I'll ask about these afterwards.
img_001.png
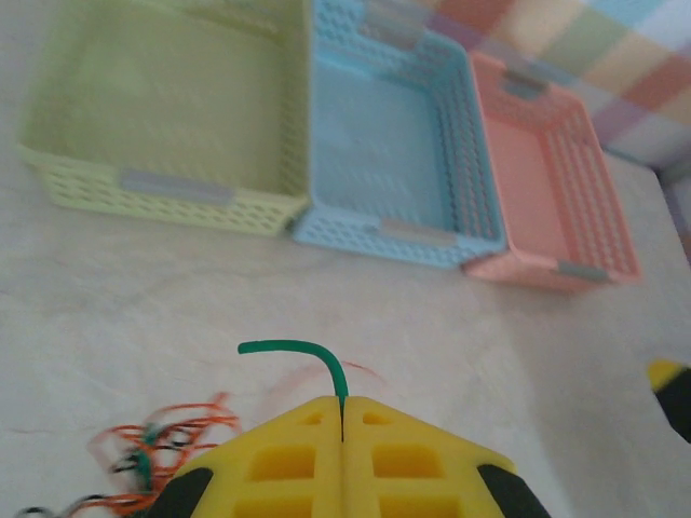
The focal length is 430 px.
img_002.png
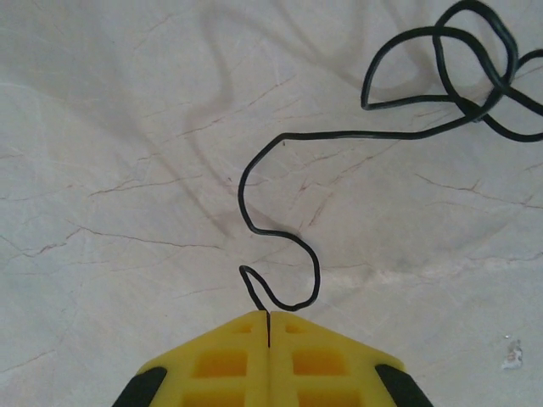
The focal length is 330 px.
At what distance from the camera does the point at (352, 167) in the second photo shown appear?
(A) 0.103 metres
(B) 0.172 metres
A
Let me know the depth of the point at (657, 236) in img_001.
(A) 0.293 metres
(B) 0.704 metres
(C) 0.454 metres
B
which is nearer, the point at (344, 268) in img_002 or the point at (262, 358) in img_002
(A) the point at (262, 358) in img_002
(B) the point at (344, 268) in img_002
A
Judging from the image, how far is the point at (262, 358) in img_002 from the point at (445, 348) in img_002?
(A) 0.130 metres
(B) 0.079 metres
B
